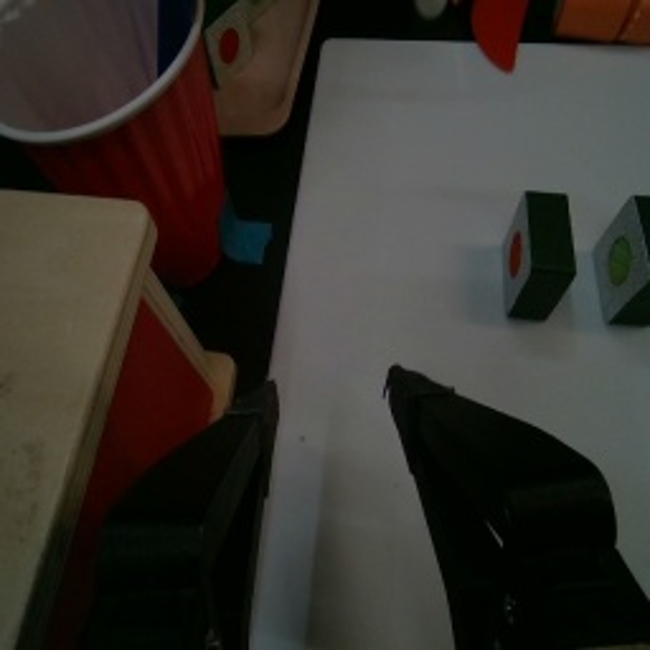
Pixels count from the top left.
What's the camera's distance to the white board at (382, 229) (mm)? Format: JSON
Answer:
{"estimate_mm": 232}
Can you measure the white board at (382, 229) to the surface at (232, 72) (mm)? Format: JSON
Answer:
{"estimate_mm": 153}
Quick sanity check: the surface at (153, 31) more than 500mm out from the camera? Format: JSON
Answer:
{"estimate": false}
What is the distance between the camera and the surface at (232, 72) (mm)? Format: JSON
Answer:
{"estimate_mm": 288}
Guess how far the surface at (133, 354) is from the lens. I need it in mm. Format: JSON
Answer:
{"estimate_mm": 129}
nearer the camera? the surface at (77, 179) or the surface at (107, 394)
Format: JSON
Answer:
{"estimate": "surface at (107, 394)"}
